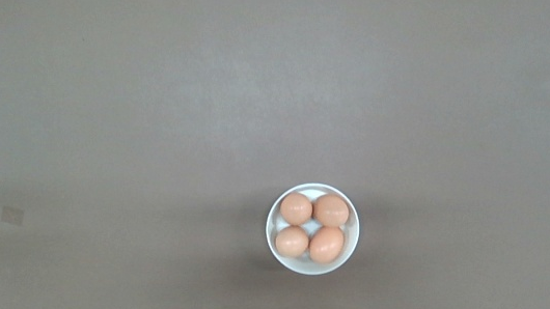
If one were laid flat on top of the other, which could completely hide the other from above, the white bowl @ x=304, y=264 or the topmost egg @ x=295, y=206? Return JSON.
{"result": "the white bowl"}
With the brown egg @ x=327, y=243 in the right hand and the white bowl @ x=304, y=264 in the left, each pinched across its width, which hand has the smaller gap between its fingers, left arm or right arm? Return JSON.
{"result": "right arm"}
